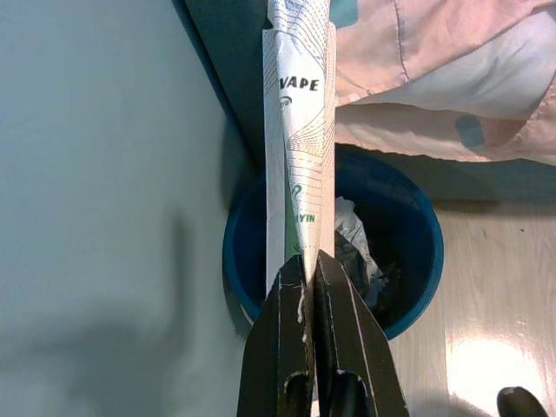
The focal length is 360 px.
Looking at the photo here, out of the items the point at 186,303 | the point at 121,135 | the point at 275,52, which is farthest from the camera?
the point at 186,303

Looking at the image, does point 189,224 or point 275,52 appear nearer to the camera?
point 275,52

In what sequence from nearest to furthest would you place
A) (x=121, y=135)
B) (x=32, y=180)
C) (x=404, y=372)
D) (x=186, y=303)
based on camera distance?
(x=32, y=180) < (x=121, y=135) < (x=186, y=303) < (x=404, y=372)

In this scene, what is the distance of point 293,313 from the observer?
79mm

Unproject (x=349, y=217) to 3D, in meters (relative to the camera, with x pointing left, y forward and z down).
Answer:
(-0.119, 0.625, 0.016)

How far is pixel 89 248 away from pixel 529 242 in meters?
0.785

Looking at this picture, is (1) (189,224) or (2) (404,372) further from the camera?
(2) (404,372)

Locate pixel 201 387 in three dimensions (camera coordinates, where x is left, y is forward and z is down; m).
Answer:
(0.101, 0.445, 0.224)

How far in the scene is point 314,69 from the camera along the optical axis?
11.0cm

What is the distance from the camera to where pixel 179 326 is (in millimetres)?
381

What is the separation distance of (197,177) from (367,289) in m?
0.334

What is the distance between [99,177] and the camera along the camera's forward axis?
25.1 cm

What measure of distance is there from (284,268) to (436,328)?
0.691 metres

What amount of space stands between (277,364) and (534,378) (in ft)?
2.486

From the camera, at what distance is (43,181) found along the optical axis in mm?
204

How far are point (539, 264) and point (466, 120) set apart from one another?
49.7 centimetres

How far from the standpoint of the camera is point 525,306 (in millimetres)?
668

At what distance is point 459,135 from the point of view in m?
0.374

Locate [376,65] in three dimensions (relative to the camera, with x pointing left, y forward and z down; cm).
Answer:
(-7.5, 28.0, -11.3)

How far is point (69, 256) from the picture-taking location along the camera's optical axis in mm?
226

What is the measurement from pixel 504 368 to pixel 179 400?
1.885 ft

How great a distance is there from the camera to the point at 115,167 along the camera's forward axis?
267 millimetres

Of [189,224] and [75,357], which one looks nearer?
[75,357]
